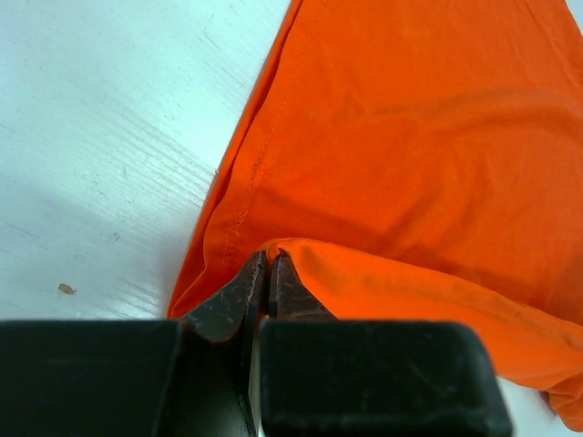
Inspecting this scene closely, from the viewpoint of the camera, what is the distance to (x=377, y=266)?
0.238m

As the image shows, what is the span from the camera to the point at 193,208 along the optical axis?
0.177m

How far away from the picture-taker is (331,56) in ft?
0.668

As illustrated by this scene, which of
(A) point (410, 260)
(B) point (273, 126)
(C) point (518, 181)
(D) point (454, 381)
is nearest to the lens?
(D) point (454, 381)

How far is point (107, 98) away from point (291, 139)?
93mm

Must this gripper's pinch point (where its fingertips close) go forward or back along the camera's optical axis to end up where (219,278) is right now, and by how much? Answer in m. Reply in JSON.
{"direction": "forward", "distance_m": 0.038}

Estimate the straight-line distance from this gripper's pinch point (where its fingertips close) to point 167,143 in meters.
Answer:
0.074

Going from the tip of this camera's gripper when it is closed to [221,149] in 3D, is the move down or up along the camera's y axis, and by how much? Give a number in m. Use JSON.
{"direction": "up", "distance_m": 0.053}

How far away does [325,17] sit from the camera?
198mm

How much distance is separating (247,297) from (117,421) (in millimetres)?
67

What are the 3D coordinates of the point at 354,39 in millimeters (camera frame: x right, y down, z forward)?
(42, -108, 210)

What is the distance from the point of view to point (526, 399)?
1.352 feet

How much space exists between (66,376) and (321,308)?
6.4 centimetres

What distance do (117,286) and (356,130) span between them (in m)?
0.160

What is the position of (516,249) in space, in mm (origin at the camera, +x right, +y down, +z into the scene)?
(222, 27, 340)

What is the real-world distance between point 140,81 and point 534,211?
14.68 inches

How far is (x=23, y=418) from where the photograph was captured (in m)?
0.030

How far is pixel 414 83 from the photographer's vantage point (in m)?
0.240

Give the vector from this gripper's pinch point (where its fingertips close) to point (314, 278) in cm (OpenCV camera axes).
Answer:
(2.3, 1.7, 6.6)

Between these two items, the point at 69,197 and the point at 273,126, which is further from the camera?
the point at 273,126

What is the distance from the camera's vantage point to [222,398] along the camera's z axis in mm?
62

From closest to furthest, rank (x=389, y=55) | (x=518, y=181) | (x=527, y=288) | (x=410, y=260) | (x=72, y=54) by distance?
(x=72, y=54) < (x=389, y=55) < (x=410, y=260) < (x=518, y=181) < (x=527, y=288)

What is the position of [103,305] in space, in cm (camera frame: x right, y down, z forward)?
(-8.3, 3.8, 16.3)

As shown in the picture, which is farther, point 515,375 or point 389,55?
point 515,375

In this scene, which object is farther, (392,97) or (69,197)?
(392,97)

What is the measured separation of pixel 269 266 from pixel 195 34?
0.370ft

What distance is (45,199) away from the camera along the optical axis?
14.5 cm
